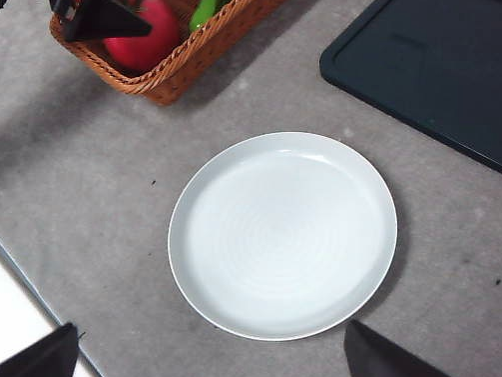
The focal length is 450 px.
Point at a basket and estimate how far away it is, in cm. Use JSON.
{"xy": [183, 64], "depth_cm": 42.5}
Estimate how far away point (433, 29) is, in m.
0.42
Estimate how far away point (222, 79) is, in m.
0.48
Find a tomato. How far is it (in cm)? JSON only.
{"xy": [145, 40], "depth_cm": 45.0}
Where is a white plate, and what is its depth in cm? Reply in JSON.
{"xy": [283, 235], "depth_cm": 37.7}
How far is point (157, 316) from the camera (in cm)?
38.5
